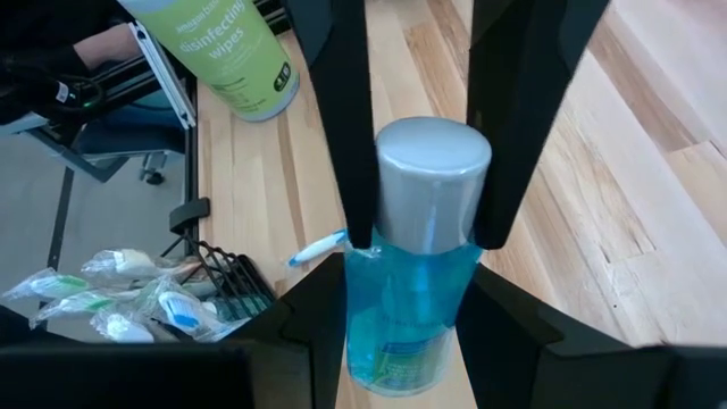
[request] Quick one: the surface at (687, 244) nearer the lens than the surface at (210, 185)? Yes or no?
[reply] Yes
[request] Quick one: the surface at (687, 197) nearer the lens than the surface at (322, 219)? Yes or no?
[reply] Yes
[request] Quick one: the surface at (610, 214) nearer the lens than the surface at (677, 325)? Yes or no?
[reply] No
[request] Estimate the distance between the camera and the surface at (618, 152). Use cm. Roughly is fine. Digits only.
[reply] 34
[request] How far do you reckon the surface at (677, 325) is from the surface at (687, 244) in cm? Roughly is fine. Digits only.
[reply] 7
